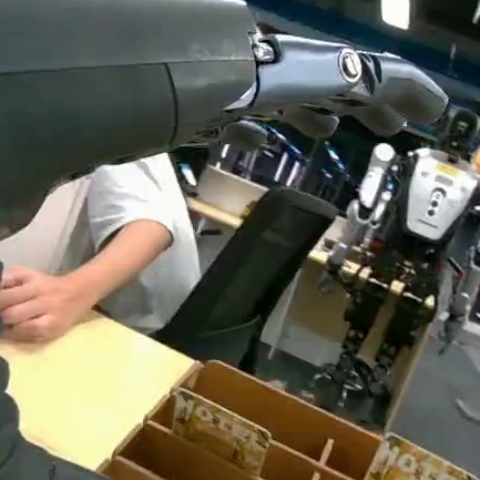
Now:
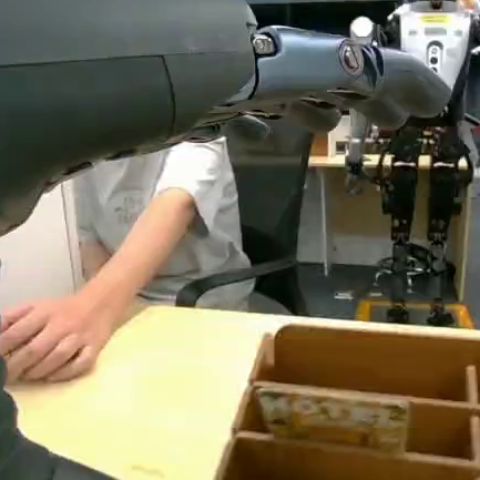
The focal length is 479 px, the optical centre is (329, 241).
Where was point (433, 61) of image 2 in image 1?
[434, 204]
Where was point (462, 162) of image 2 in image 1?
[430, 301]
